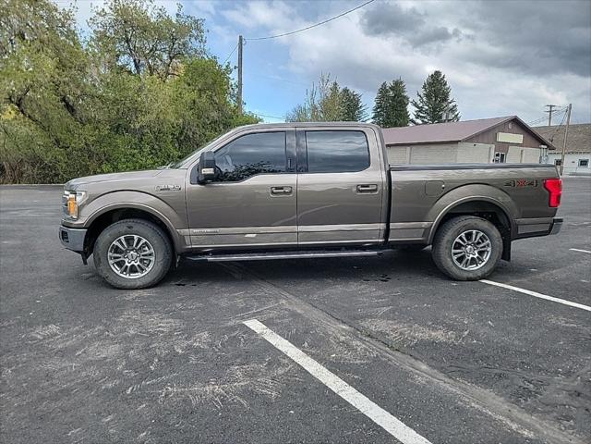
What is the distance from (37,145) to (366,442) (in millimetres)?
23449

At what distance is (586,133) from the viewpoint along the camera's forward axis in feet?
169

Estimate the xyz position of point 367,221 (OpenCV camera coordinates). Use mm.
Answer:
(907, -6, 5180)

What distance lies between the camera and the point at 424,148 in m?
34.2

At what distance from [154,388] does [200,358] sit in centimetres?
49

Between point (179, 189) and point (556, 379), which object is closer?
point (556, 379)

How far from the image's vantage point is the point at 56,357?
3311mm

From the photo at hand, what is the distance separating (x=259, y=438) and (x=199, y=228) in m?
3.02

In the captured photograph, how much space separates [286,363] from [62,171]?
22.6 metres

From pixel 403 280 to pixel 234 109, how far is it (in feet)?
65.7

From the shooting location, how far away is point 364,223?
5.18 m

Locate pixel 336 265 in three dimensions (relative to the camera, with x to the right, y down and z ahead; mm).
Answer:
(614, 642, 6188)

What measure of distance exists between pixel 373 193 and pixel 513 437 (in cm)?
318

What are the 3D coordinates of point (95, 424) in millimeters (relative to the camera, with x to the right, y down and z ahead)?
(-1202, 1213, 2488)

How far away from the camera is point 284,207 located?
16.4 feet

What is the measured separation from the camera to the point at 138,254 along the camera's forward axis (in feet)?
16.3

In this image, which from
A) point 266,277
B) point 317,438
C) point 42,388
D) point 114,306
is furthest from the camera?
point 266,277

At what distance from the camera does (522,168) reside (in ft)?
17.3

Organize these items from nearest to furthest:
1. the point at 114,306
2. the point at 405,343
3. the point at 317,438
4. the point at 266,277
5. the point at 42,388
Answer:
the point at 317,438, the point at 42,388, the point at 405,343, the point at 114,306, the point at 266,277

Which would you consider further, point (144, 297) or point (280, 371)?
point (144, 297)

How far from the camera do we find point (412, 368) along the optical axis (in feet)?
10.3

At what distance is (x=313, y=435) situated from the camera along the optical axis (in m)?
2.39
